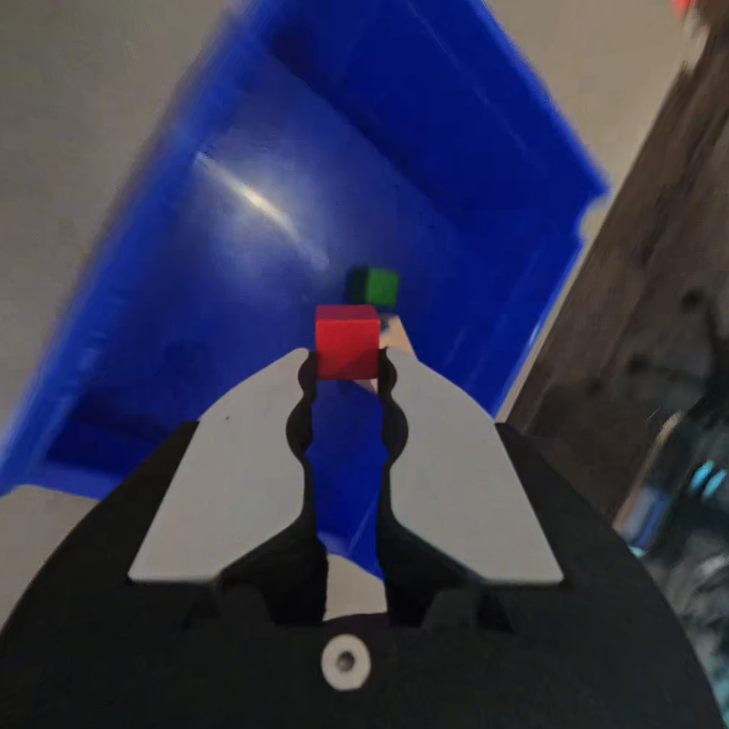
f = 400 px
camera depth of the surface at (701, 397)	166.8 centimetres
the surface at (627, 214) distance from lens	145.6 centimetres
camera depth of the surface at (215, 1)	22.9 centimetres
depth at the surface at (319, 314)	13.2 centimetres
far object the surface at (534, 635) vs the surface at (268, 165)	the surface at (268, 165)
viewer distance to the surface at (328, 181)	27.6 centimetres
range the surface at (627, 214) to the surface at (328, 181)	155.2 centimetres
